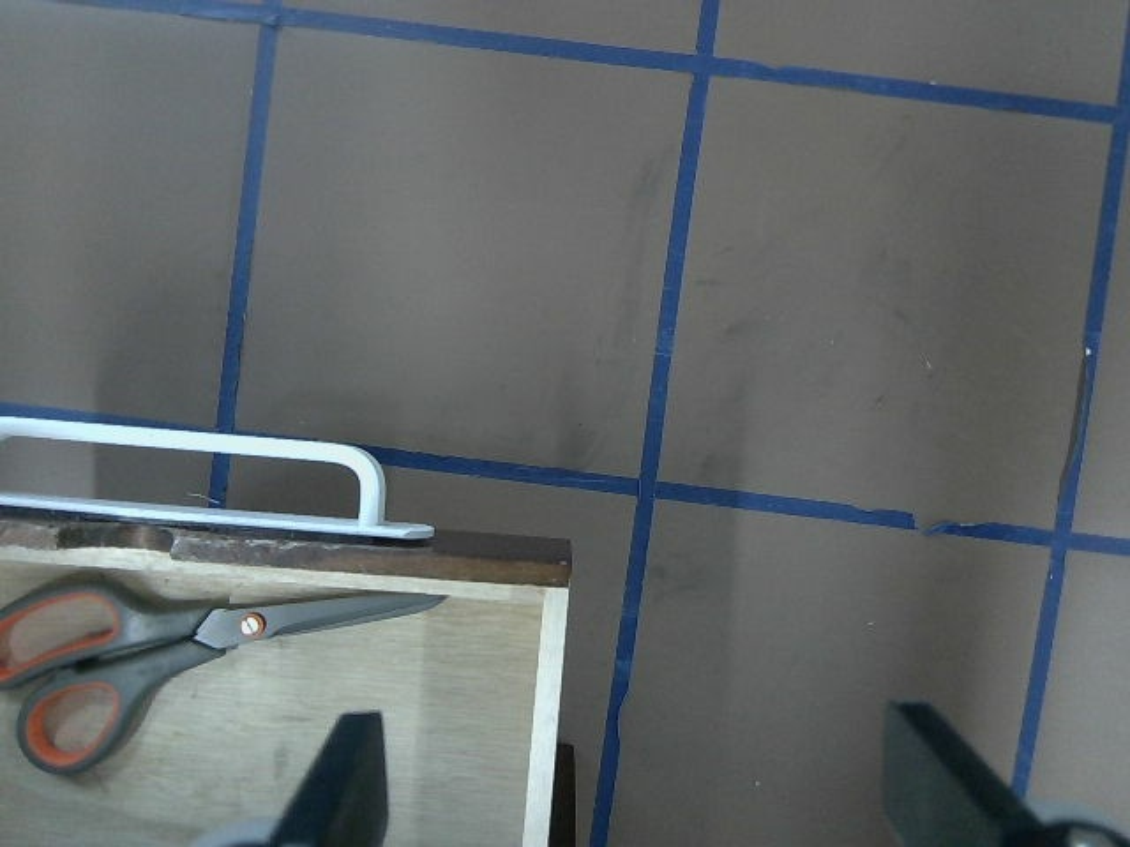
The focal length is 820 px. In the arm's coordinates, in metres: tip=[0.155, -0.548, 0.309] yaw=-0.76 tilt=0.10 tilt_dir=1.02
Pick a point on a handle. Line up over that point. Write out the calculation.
Handle: pixel (89, 710)
Going straight down, the gripper lands at: (602, 526)
Offset right in the picture ≈ -0.226 m
Offset up in the picture ≈ -0.061 m
Picture right, in the arm's axes = (cos(yaw), sin(yaw)) = (cos(-0.76), sin(-0.76)) = (0.725, -0.689)
Picture up, in the arm's axes = (-sin(yaw), cos(yaw)) = (0.689, 0.725)
Move = offset right · picture right + offset up · picture up = -0.226 · (0.725, -0.689) + (-0.061) · (0.689, 0.725) = (-0.206, 0.111) m
Goal = tip + move = (0.155, -0.548) + (-0.206, 0.111) = (-0.051, -0.437) m
Distance to move = √((-0.206)² + 0.111²) = 0.234 m
Already lined up (within 0.02 m)? 0.234 ≥ 0.02, so no
